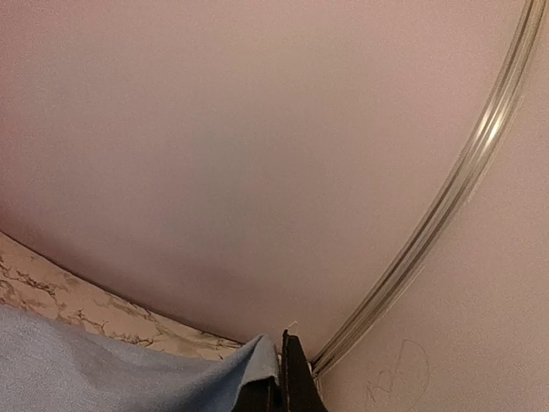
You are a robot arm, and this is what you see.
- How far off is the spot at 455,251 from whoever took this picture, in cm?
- Approximately 36.3 cm
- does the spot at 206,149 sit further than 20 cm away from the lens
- Yes
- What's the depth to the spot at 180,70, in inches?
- Approximately 14.0 in
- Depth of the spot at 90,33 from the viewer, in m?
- Approximately 0.328 m
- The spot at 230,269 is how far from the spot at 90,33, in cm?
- Approximately 43.4 cm
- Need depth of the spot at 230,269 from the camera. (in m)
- Approximately 0.480 m
